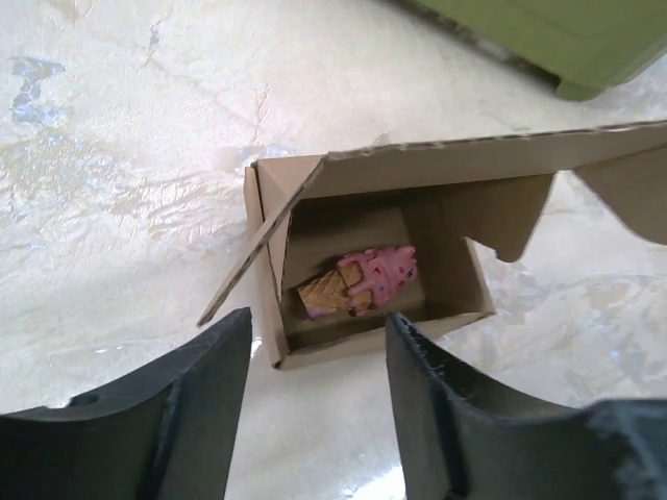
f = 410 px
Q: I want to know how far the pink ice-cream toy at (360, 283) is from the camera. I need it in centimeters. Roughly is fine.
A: 23 cm
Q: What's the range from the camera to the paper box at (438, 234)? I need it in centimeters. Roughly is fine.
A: 25 cm
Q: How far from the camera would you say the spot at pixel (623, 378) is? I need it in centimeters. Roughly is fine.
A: 28 cm
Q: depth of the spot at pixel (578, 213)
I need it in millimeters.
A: 324 mm
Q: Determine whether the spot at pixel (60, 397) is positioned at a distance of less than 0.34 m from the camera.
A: yes
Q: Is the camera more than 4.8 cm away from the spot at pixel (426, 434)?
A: yes
